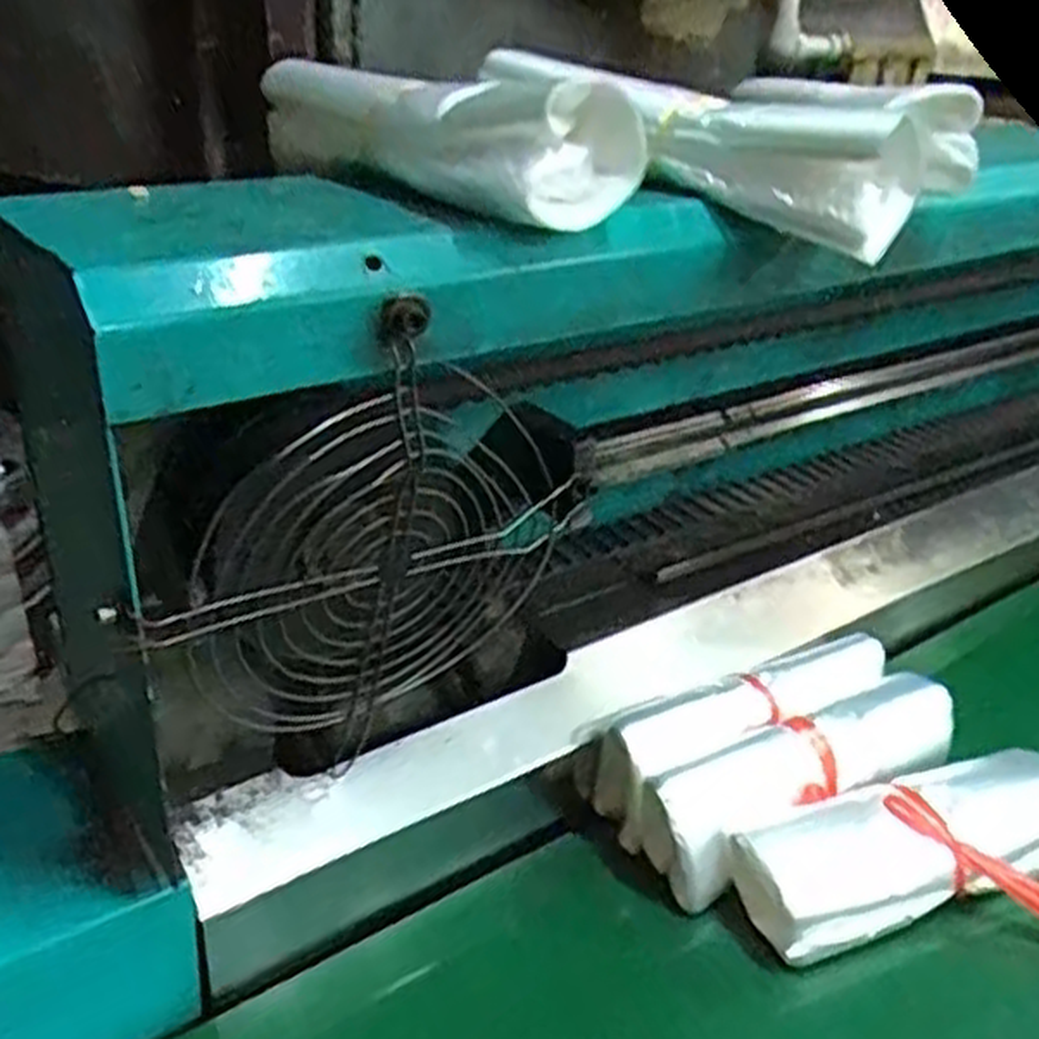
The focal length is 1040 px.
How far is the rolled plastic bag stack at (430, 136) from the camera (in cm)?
46.5
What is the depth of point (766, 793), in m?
0.565
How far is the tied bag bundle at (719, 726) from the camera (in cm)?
61.9
